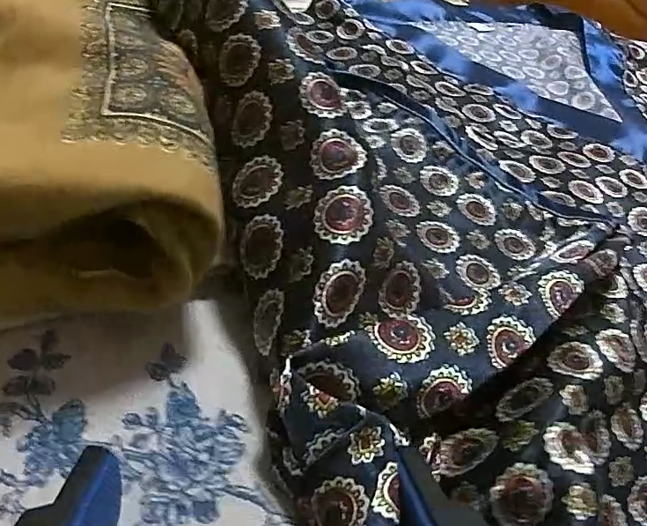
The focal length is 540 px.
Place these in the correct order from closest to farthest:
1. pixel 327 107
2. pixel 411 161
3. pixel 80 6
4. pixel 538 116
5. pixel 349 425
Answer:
pixel 349 425
pixel 327 107
pixel 80 6
pixel 411 161
pixel 538 116

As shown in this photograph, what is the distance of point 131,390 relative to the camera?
132 mm

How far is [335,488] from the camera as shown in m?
0.11

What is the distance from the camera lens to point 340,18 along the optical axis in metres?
0.30

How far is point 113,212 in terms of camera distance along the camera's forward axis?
11.7cm

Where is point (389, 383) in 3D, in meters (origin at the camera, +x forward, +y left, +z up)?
(0.117, -0.015, -0.026)

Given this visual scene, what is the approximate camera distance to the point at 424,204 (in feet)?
0.64

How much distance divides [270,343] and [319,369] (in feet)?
0.07

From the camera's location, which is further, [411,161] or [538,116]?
[538,116]

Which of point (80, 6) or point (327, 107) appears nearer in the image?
point (327, 107)

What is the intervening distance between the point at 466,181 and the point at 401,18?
178 millimetres

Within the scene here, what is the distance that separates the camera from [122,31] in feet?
0.53

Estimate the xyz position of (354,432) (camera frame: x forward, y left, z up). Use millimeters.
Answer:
(112, -7, -36)

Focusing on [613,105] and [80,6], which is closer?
[80,6]

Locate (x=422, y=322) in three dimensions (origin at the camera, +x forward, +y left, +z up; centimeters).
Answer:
(12.9, -2.4, -1.4)

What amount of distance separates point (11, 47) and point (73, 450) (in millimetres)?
135

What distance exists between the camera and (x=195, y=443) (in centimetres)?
12.5

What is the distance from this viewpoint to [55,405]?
0.12 metres

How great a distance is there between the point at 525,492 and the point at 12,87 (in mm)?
171

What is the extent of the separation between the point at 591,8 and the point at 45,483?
1914 mm

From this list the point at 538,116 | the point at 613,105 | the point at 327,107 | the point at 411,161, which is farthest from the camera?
the point at 613,105

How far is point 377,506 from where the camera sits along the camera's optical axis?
10.0 cm

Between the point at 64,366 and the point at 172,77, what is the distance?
86 millimetres
